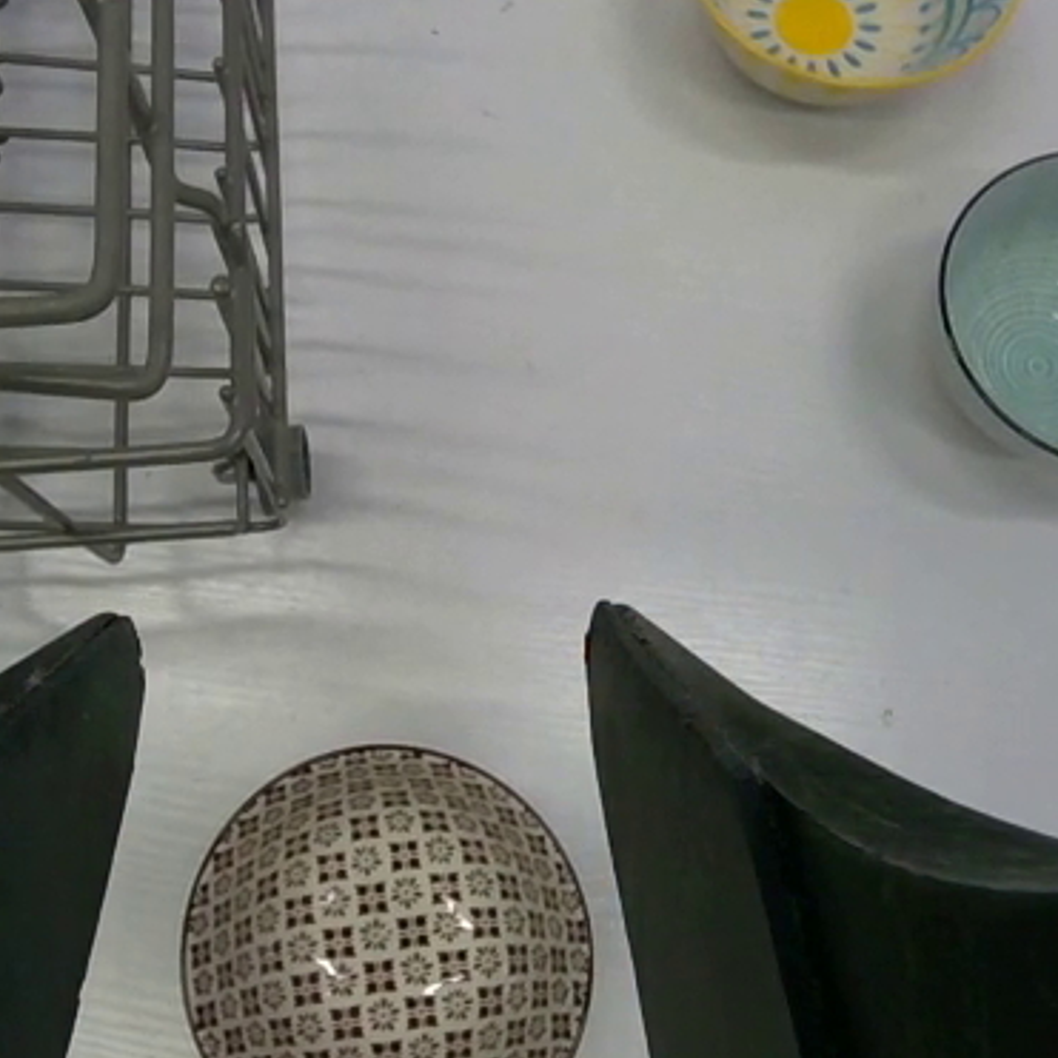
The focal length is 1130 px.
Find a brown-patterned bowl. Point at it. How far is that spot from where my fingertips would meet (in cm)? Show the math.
Where the fingertips would meet: pixel (362, 636), depth: about 14.9 cm
Brown-patterned bowl: pixel (386, 939), depth: about 36.3 cm
Ahead = object depth - fingertip depth = 36.3 - 14.9 = 21.4 cm
Right of the fingertips: about 0.0 cm
Down from the fingertips: about 12.6 cm
Distance = sqrt(ahead^2 + right^2 + down^2) = sqrt(21.4^2 + 0.0^2 + 12.6^2) = 24.8 cm
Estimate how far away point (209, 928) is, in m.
0.32
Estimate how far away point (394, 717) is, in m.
0.39
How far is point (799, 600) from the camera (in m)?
0.40
